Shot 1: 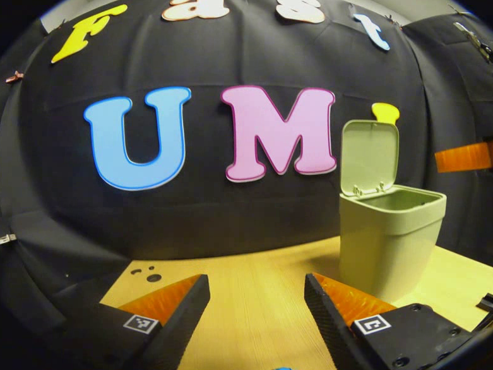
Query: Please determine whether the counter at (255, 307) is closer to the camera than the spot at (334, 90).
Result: Yes
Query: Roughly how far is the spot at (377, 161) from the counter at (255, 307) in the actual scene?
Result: Approx. 20.6 in
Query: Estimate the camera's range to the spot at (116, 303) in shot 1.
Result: Approx. 15.4 in
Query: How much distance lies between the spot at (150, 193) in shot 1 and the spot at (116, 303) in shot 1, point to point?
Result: Approx. 15.5 in
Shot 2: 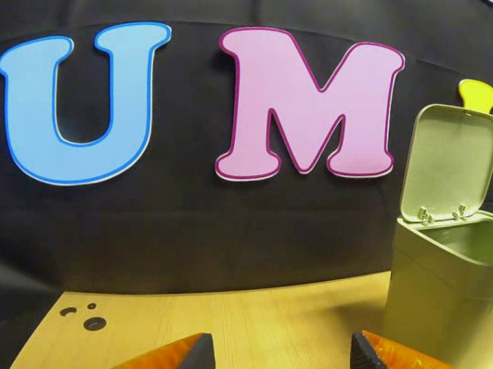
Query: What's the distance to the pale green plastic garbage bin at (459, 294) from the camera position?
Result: Approx. 9.6 in
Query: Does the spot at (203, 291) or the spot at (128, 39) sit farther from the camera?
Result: The spot at (203, 291)
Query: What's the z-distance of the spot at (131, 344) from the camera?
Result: Approx. 18.4 in
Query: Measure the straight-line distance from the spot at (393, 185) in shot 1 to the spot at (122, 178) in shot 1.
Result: Approx. 29.6 in
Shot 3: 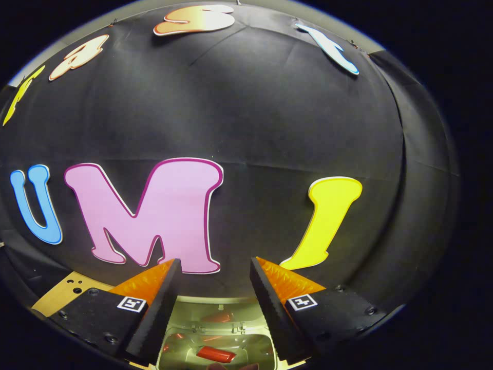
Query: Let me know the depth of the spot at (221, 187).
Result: Approx. 10.5 in
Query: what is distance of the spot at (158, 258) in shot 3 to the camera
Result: Approx. 11.5 in
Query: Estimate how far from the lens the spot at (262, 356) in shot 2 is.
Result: Approx. 17.4 in
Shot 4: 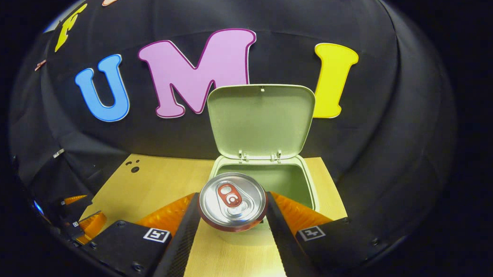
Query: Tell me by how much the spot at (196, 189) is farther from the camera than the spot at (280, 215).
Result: Approx. 17.9 in
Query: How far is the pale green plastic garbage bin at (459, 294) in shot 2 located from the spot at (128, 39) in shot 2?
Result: Approx. 24.4 in
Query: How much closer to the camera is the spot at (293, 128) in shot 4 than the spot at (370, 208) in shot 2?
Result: 12.4 in
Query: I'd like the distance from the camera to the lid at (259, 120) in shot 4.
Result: Approx. 10.9 in
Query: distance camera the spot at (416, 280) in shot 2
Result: Approx. 13.1 in
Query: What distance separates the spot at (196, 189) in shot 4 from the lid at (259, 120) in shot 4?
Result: Approx. 17.7 in
